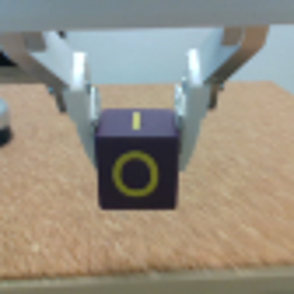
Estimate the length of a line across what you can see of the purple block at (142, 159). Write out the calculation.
Actual size: about 3.9 cm
Edge pixels: (96, 159), (176, 159)
Size in pixels = 176 - 96 = 80 px
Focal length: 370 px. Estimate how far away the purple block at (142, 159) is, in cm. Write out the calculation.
Distance = focal length * actual size / size in pixels = 370 * 3.9 / 80 = 18.0 cm
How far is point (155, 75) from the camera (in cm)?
104.4
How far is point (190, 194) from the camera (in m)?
0.29
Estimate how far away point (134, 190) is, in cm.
18.4
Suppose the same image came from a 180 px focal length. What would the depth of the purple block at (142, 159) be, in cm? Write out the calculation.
Distance = focal length * actual size / size in pixels = 180 * 3.9 / 80 = 8.8 cm
